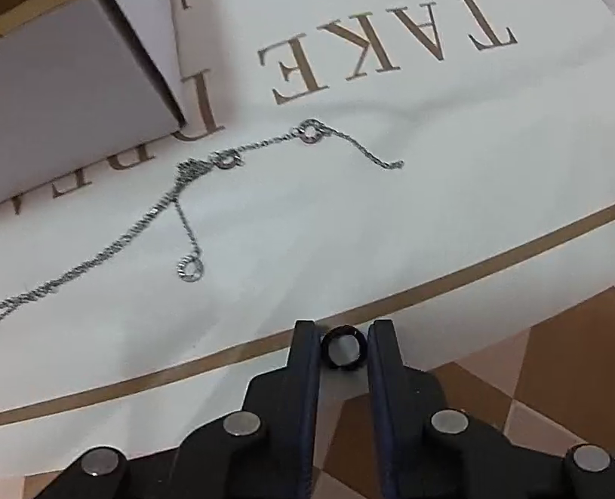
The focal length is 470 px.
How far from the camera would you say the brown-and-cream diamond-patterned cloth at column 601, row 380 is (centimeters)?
About 11.9 centimeters from the camera.
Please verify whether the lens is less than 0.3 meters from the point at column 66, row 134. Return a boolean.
True
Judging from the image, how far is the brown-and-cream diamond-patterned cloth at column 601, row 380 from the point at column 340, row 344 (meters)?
~0.083 meters
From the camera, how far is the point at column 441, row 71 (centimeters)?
It's about 14.8 centimeters away.
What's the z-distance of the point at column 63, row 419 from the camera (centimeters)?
Around 13.3 centimeters.
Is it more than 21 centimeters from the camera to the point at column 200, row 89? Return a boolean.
False
